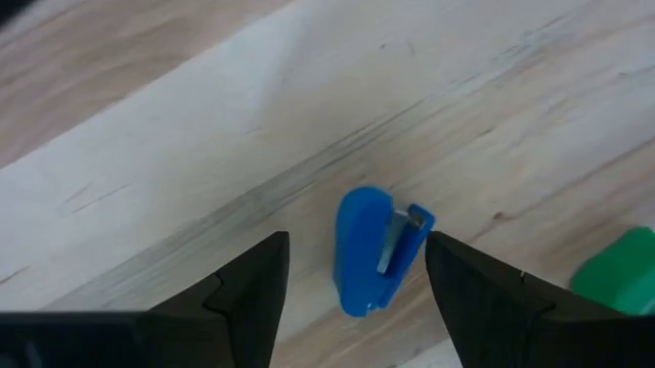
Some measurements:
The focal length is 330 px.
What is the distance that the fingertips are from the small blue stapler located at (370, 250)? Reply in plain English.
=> The Euclidean distance from the gripper fingertips to the small blue stapler located at (370, 250) is 5 mm.
